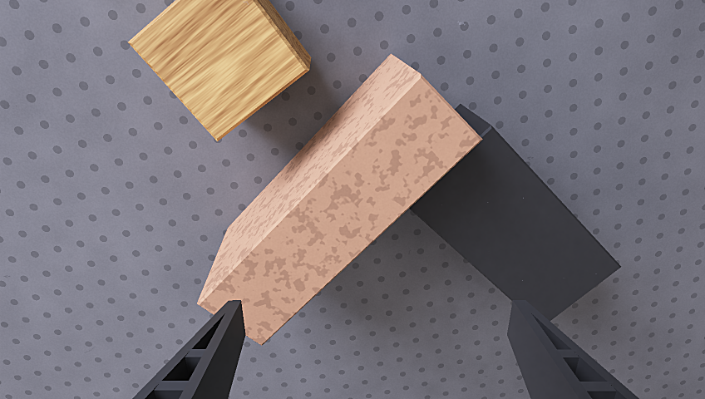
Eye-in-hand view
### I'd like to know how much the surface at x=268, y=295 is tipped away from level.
0°

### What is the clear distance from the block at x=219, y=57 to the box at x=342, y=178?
0.025 m

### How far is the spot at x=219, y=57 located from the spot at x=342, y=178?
0.060 m

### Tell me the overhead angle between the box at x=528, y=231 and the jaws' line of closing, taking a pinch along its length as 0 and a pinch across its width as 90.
44°

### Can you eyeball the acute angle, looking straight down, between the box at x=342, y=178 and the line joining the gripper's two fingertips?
46°

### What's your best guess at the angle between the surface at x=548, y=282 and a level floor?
0°

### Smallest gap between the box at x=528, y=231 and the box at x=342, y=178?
0.008 m

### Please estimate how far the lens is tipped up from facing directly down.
24°

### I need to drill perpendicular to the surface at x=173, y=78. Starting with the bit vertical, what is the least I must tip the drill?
0°

